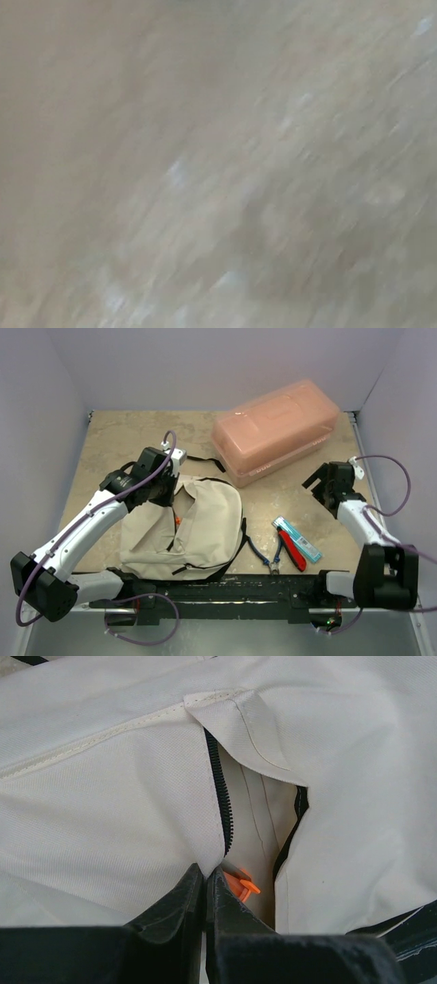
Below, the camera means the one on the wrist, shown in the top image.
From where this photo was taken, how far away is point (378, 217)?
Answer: I'd say 19.5 centimeters.
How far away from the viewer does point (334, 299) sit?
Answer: Its depth is about 19.9 centimeters.
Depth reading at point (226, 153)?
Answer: The depth is 21.3 centimeters.
